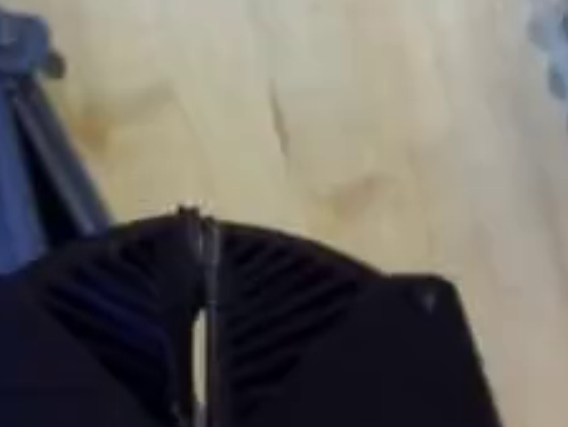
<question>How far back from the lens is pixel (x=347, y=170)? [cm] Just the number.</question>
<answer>42.1</answer>
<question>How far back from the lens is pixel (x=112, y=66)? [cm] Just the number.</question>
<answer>36.8</answer>
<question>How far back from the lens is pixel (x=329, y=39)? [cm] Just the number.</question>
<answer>42.0</answer>
